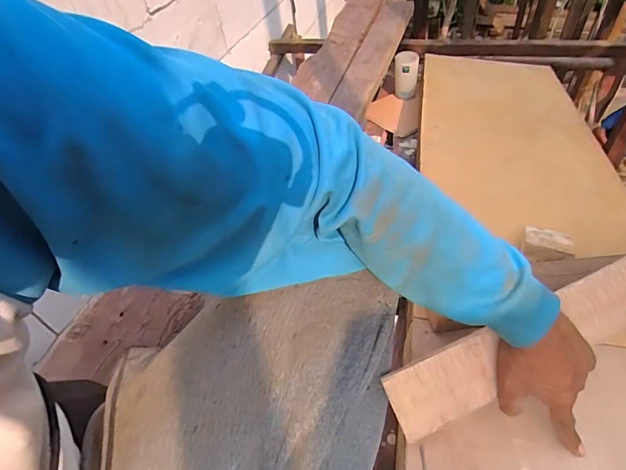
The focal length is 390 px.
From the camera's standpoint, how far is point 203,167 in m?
0.22

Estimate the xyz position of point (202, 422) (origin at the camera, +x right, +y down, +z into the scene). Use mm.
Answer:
(-85, 146, 318)

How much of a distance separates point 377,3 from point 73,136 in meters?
1.40

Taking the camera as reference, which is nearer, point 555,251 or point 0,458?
point 0,458

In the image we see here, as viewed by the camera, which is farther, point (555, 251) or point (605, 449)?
point (555, 251)

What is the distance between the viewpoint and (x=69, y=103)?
0.18 meters

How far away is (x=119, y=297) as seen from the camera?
689 mm

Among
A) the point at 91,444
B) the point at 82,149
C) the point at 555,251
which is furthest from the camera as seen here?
the point at 555,251

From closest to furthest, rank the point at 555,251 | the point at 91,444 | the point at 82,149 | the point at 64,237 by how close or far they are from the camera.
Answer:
the point at 82,149, the point at 64,237, the point at 91,444, the point at 555,251

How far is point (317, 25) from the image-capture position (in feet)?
6.86

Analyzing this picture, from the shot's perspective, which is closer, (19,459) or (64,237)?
(64,237)

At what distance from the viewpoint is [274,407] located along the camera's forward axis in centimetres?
30.9

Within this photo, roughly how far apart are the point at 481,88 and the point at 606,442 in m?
0.89

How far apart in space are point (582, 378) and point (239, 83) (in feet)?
1.30

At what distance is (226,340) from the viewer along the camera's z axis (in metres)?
0.34

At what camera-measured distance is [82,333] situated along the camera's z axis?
0.67 meters

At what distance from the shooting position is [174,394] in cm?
34.6

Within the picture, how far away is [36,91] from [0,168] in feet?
0.11

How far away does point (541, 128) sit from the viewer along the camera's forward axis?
36.00 inches

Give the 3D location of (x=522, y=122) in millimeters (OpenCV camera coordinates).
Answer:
(519, -277, 927)

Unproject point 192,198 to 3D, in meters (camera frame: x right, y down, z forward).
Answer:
(-0.065, -0.020, 0.223)

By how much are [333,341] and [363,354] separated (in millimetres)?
33

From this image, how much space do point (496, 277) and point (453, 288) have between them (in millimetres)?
39
